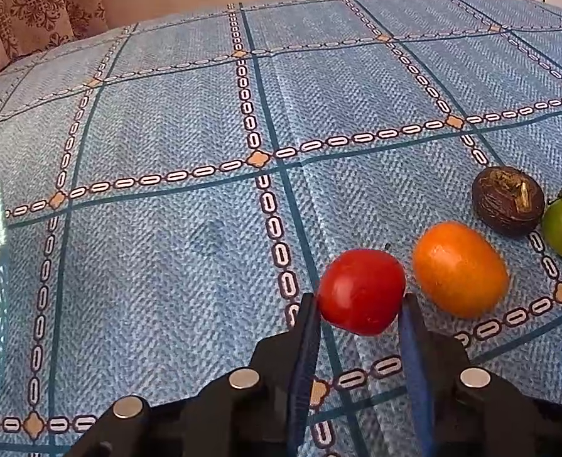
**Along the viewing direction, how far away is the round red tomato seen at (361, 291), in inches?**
4.3 in

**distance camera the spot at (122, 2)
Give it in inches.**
36.0 in

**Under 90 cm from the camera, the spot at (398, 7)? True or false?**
true

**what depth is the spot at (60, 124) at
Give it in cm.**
25.6 cm

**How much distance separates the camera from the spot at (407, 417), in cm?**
12.8 cm

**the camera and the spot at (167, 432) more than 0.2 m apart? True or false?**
false

